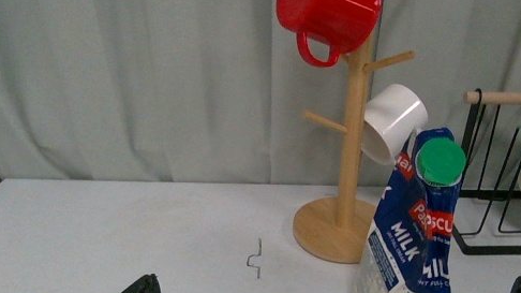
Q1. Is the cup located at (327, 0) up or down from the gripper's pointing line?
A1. It's up in the gripper's frame.

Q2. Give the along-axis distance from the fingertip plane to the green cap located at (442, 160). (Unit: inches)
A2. I'd say 6.9 in.

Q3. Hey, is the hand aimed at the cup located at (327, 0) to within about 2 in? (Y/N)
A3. Y

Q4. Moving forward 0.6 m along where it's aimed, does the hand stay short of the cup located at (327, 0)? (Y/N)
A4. N

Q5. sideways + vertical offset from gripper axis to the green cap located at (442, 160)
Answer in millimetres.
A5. Move 92 mm right and 55 mm down.

